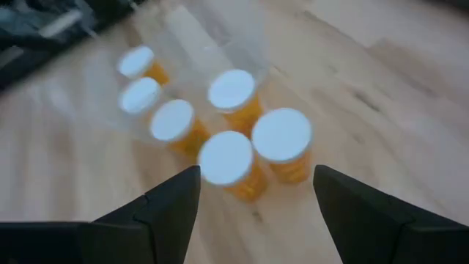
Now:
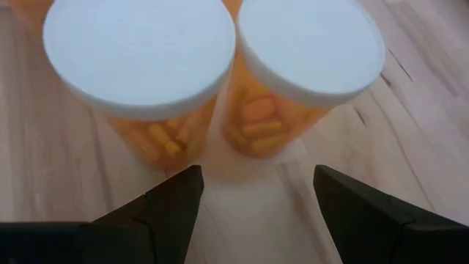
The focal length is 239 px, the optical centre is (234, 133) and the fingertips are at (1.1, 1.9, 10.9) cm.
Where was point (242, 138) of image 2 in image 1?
[283, 177]
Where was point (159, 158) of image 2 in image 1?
[247, 197]
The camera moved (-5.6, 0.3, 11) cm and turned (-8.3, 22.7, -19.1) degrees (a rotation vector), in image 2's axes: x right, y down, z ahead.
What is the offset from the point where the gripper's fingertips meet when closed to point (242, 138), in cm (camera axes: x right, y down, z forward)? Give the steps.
Same point in image 1: (283, 177)
Lens distortion: small
With the camera's turn undone = (283, 177) rotated by (8.3, -22.7, 19.1) degrees = (177, 140)
Shift in x = 177 - 242 = -65 px
Pixels from centre = 177 - 234 = -57 px
Depth = (focal length * move right - pixels from centre * move ahead) / shift = (239 * (-5.6) - (-57) * 11) / (-65) = (-1338.4 - (-627)) / (-65) = -711.4 / (-65) = 10.9 cm
Right of the camera = (x - centre x) * depth / focal length = (242 - 234) * 10.9 / 239 = 0.4 cm
Down from the camera = (y - centre y) * depth / focal length = (138 - 133) * 10.9 / 239 = 0.2 cm
From the fingertips = (right, down, depth) - fingertips = (0.4, 0.2, 10.9) - (1.1, 1.9, 10.9) = (-0.7, -1.7, 0.0) cm
If I closed now, would that point be between the fingertips? maybe
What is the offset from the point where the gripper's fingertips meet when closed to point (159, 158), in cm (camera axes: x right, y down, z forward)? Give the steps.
Same point in image 1: (247, 197)
Lens distortion: small
With the camera's turn undone = (247, 197) rotated by (8.3, -22.7, 19.1) degrees = (134, 149)
Shift in x = 134 - 159 = -25 px
Pixels from centre = 134 - 234 = -100 px
Depth = (focal length * move right - pixels from centre * move ahead) / shift = (239 * (-5.6) - (-100) * 11) / (-25) = (-1338.4 - (-1100)) / (-25) = -238.4 / (-25) = 9.5 cm
Right of the camera = (x - centre x) * depth / focal length = (159 - 234) * 9.5 / 239 = -3.0 cm
Down from the camera = (y - centre y) * depth / focal length = (158 - 133) * 9.5 / 239 = 1.0 cm
From the fingertips = (right, down, depth) - fingertips = (-3.0, 1.0, 9.5) - (1.1, 1.9, 10.9) = (-4.1, -0.9, -1.4) cm
If I closed now, would that point be between the fingertips? maybe
